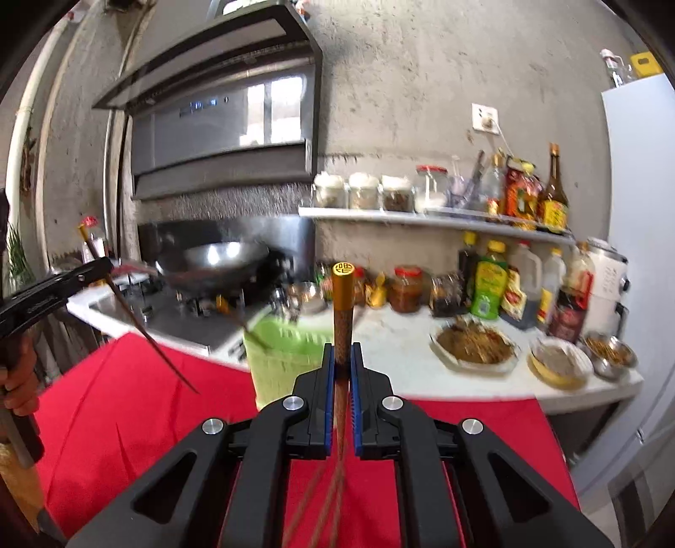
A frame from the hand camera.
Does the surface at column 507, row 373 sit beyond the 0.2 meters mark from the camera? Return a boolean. true
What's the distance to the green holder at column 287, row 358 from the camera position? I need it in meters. 0.33
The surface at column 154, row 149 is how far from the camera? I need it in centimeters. 76
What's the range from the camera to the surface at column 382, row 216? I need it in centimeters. 62
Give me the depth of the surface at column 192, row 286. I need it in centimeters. 58
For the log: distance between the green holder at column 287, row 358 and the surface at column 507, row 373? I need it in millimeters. 465
